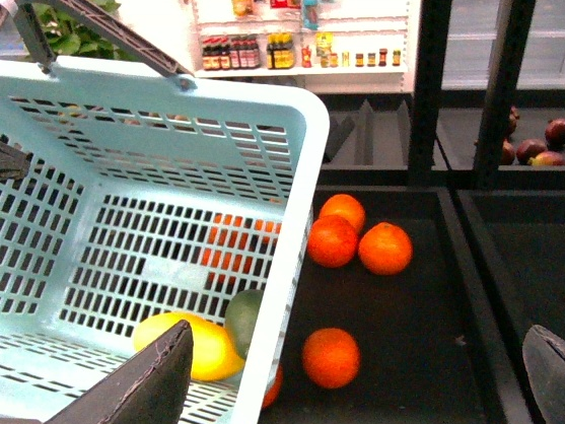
<question>Measure the sideways offset of the basket @ <293, 232> from the jaws. Use centimeters.</question>
<answer>Something like 3.1 cm to the left.</answer>
<question>How far forward, along the gripper's axis, is the basket @ <293, 232> from the tips of the jaws? Use centimeters.</question>
<answer>Roughly 18.0 cm.</answer>
